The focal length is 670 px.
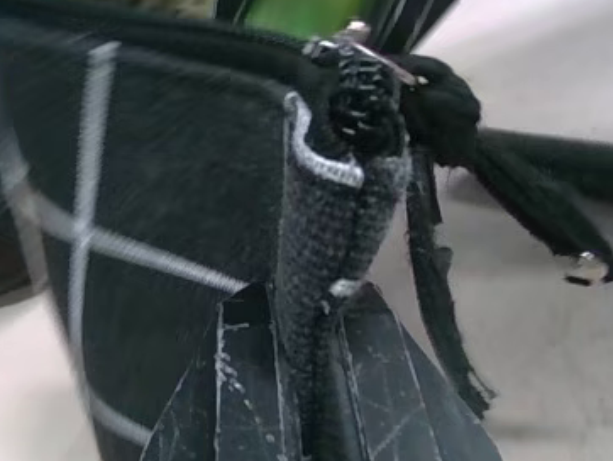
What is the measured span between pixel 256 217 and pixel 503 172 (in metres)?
0.063

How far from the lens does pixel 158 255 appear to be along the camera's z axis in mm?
111

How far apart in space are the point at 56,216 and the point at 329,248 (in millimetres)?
72

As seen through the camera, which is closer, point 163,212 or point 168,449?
point 168,449

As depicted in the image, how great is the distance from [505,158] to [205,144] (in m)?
0.065

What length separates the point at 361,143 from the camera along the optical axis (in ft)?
0.229

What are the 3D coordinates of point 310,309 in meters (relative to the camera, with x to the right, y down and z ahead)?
(0.000, 0.008, 0.072)

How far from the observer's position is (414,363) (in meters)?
0.070

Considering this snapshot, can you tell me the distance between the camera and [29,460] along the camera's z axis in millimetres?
258

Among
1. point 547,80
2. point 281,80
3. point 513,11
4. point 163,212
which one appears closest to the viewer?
point 281,80

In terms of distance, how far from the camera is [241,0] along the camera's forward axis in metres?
0.136

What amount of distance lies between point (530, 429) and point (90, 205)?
12.0 cm

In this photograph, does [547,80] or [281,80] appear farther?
[547,80]

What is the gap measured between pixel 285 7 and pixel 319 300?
84mm

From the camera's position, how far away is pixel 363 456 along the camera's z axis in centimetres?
6.0

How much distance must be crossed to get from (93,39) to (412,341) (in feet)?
0.224

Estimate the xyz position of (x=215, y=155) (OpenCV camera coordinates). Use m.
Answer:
(-0.013, -0.011, 0.097)

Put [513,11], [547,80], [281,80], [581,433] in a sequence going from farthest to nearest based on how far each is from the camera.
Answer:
1. [513,11]
2. [547,80]
3. [581,433]
4. [281,80]

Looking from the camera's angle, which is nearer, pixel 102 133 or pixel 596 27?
pixel 102 133

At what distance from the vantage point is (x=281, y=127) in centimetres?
8.7

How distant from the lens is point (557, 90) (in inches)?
11.72

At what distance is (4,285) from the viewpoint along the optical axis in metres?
0.394

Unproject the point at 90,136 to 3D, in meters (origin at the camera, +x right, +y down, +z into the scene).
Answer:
(-0.036, -0.016, 0.110)
